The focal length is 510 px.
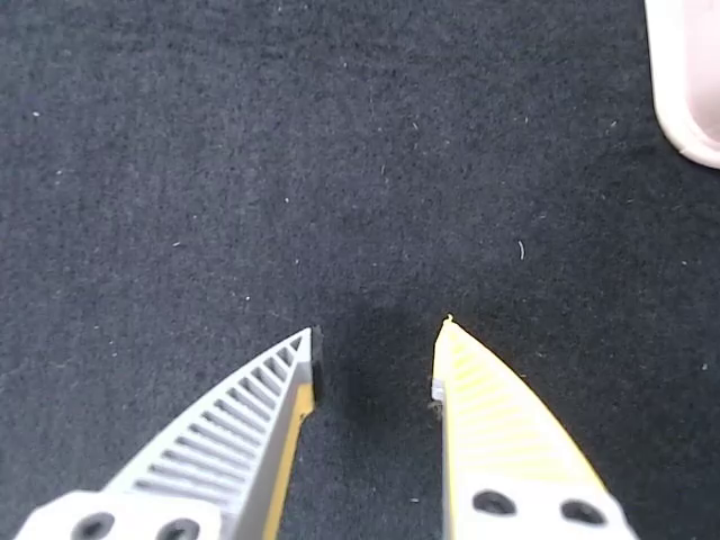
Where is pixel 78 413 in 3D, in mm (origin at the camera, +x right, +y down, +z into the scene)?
(-81, 41, 148)

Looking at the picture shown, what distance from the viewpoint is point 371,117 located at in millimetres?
151

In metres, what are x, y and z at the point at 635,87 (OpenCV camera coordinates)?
(0.080, -0.053, 0.147)

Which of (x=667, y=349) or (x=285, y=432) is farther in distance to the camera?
(x=667, y=349)

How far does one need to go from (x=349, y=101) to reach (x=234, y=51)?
0.04 metres

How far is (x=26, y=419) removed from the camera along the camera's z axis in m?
0.15

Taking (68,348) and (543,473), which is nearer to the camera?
(543,473)

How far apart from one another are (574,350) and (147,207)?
130mm

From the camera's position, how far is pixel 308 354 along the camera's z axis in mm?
116

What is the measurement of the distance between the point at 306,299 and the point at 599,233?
0.279 ft

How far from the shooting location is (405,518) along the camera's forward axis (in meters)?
0.14

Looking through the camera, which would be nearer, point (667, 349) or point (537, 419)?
point (537, 419)

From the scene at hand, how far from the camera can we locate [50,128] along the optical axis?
0.16 metres

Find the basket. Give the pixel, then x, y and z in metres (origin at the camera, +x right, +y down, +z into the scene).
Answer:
[687, 86], at (0.092, -0.052, 0.142)

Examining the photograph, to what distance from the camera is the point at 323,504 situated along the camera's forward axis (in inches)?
5.58

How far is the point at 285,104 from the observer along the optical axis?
153 millimetres

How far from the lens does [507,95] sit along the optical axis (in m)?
0.15

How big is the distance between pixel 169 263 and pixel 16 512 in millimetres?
84
